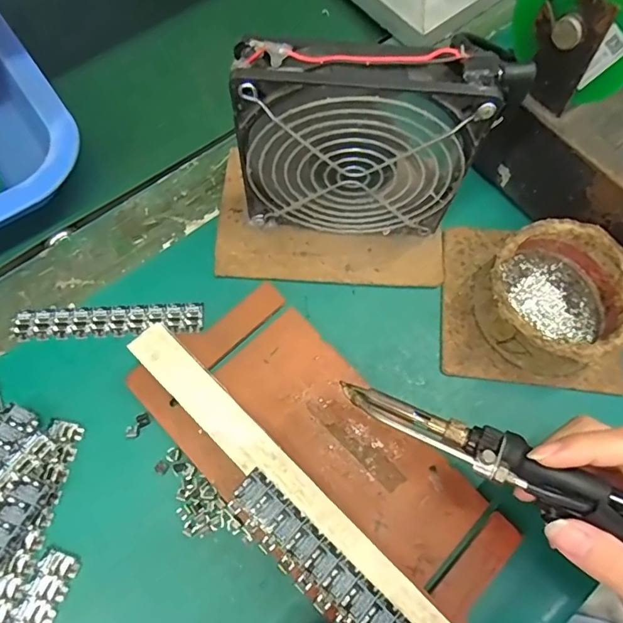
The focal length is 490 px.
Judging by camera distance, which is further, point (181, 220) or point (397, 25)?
point (397, 25)

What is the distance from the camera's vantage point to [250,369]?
0.931 feet

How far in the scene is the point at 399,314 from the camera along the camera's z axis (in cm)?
30.6

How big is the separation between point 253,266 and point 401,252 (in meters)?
0.095

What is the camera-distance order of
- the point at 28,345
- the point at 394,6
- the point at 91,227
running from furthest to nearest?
the point at 394,6 → the point at 91,227 → the point at 28,345

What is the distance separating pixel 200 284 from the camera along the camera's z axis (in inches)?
12.11

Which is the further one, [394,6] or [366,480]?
[394,6]

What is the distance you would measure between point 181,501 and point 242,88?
0.671ft

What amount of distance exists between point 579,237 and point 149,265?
0.261 meters

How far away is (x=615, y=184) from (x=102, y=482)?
0.320 meters

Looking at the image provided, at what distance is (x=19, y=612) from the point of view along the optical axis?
241mm

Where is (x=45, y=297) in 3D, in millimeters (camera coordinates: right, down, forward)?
(-163, -8, 303)

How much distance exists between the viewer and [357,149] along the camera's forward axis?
24.6 centimetres

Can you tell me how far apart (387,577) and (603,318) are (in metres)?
0.204

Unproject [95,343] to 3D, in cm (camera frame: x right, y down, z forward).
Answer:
(-12.8, 1.9, 29.3)

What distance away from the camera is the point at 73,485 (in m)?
0.264

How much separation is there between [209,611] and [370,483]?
10.2cm

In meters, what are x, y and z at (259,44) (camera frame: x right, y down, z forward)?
(-0.023, -0.117, 0.218)

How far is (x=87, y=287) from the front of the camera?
307 millimetres

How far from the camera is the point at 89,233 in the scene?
322 millimetres

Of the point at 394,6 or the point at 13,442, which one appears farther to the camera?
the point at 394,6

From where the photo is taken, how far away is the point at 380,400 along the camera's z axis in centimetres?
24.9

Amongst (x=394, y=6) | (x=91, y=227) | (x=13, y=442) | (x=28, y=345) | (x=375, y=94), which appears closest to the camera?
(x=375, y=94)
